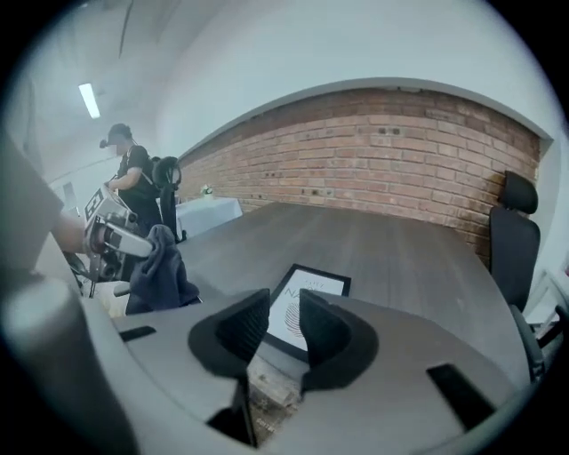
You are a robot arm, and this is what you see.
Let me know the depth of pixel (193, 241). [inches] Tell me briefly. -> From the lens, pixel (193, 241) is about 21.2 in away.
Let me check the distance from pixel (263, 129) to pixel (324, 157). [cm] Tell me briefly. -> In the real scene, pixel (263, 129) and pixel (324, 157) are separated by 52.4 cm, point to point.
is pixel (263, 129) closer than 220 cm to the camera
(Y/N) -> Y.
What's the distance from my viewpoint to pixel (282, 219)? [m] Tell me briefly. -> Measured from the camera, pixel (282, 219) is 0.688 m away.
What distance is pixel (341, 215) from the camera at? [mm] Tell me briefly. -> Pixel (341, 215) appears at a camera distance of 687 mm.
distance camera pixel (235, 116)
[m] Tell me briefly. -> From the lens, pixel (235, 116) is about 0.813 m away.
